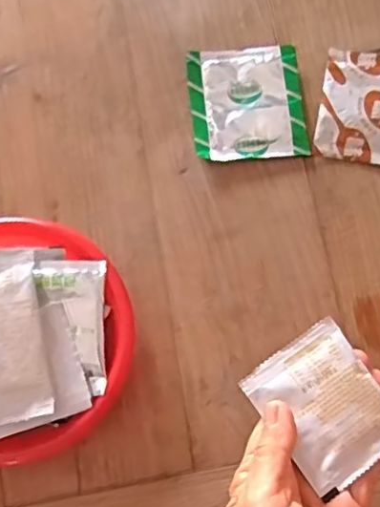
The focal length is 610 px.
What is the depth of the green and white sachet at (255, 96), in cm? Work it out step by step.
Edge pixels: (188, 102), (304, 103)
Actual span ≈ 7.7 cm
Span in the image = √((304 − 188)² + (103 − 102)²) = 116 px
Distance = focal length × actual span ÷ span in the image = 610 × 7.7 ÷ 116 = 40.5 cm
